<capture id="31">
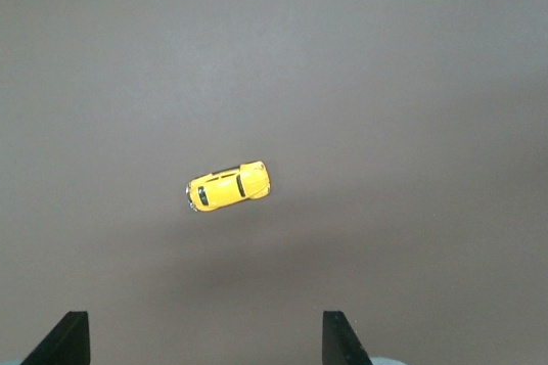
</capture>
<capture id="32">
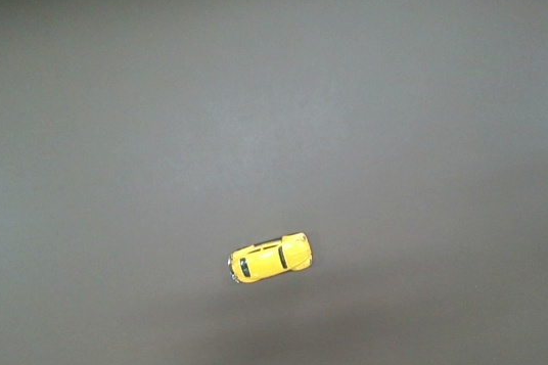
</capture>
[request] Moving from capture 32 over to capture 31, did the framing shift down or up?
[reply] Down.
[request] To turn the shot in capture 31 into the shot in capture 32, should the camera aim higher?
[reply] Yes.
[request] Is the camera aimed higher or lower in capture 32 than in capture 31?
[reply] Higher.
